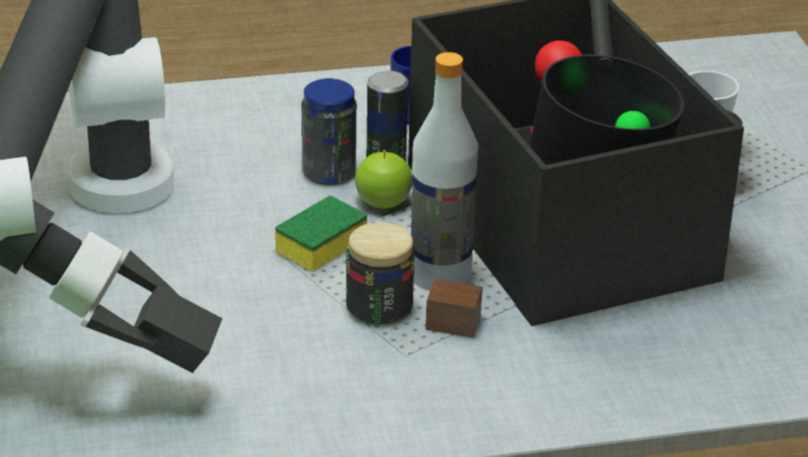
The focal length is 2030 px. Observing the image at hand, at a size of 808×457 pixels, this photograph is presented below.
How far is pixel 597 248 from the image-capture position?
2372 millimetres

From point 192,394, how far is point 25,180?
314 mm

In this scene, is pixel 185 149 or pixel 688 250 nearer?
pixel 688 250

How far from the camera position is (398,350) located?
235.1cm

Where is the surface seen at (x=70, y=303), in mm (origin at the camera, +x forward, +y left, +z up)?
(2182, 358, -80)

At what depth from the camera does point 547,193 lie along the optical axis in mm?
2295

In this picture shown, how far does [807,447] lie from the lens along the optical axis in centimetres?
355.0

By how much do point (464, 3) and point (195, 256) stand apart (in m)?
2.492

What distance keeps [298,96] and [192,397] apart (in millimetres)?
673

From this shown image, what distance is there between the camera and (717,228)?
2.430 m

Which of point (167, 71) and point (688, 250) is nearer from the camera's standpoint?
point (688, 250)

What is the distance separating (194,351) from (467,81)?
489 millimetres

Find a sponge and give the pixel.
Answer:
[318,232]

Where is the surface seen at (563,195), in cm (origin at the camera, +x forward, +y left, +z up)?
(230.6, -18.1, 3.7)

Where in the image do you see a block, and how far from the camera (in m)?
[178,327], 2.202 m

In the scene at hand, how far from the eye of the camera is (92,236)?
2208 mm

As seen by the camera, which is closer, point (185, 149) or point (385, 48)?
point (185, 149)

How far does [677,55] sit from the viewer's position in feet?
9.669

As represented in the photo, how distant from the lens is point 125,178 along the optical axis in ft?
8.442
